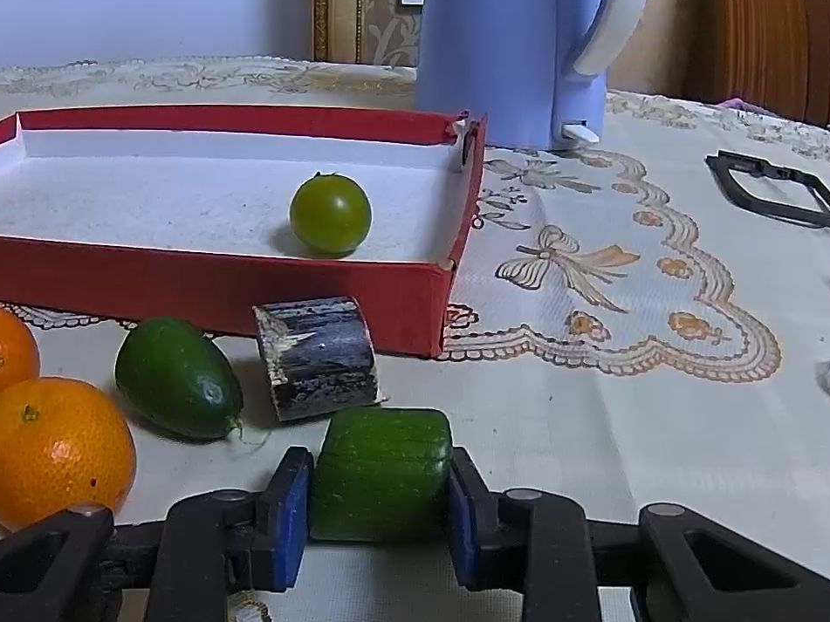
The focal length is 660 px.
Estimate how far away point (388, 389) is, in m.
0.21
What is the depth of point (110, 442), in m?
0.15
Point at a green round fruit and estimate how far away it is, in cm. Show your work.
Location: (331, 215)
Opposite edges: (303, 182), (358, 247)
Size in pixels = √((358 - 303)² + (247 - 182)²) = 85 px
Physical size ≈ 3.6 cm
Depth = focal length · physical size / size in pixels = 660 · 3.6 / 85 = 28.0 cm
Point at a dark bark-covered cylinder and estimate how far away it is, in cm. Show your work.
Location: (318, 356)
Opposite edges: (265, 367), (372, 345)
Size in pixels = √((372 - 265)² + (367 - 345)²) = 109 px
Physical size ≈ 3.1 cm
Depth = focal length · physical size / size in pixels = 660 · 3.1 / 109 = 18.8 cm
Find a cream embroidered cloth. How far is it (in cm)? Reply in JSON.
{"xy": [642, 428], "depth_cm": 19.2}
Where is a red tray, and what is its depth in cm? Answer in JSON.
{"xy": [136, 276], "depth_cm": 22.2}
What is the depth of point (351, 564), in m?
0.14
